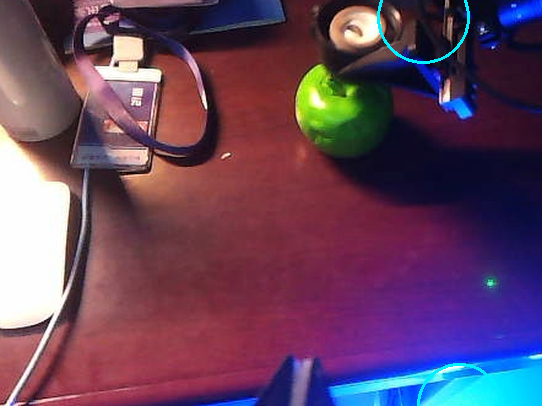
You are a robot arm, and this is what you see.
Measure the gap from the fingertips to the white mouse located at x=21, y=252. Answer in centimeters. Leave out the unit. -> 39
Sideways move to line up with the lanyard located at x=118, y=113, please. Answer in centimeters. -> left: 20
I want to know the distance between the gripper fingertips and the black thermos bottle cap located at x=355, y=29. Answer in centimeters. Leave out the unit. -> 33
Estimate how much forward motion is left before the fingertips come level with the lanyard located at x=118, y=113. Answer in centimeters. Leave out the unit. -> 37
